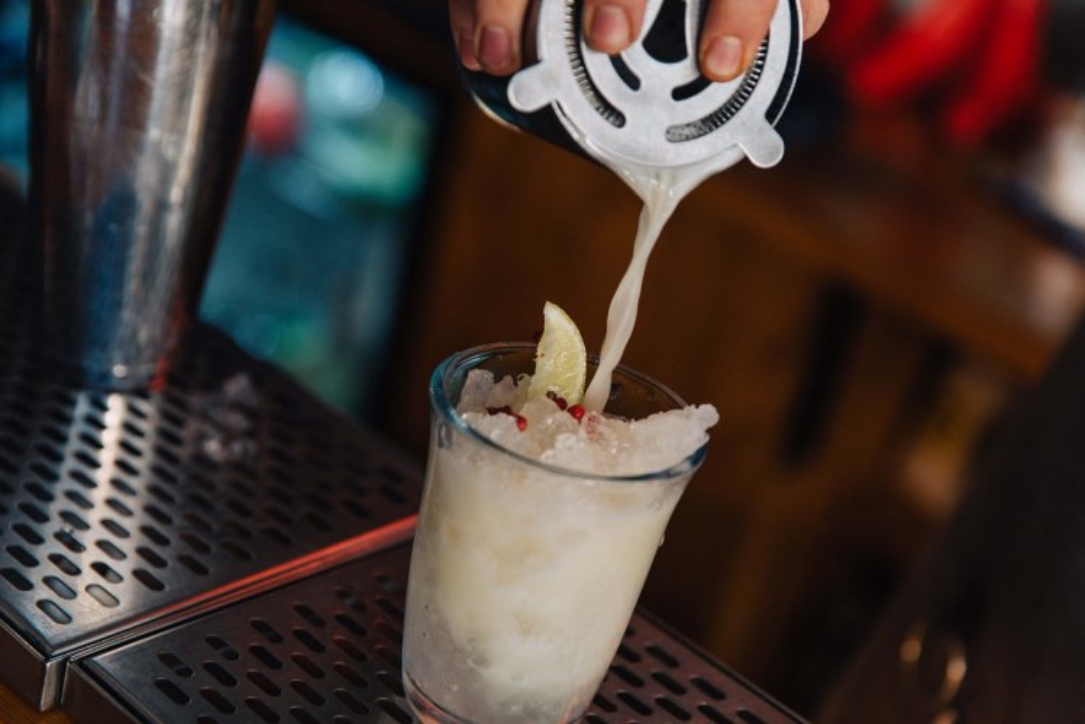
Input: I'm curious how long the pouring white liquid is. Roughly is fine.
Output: 8 cm, roughly.
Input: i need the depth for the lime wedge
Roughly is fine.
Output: Roughly 68 cm.
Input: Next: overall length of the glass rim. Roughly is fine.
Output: About 9 cm, I think.
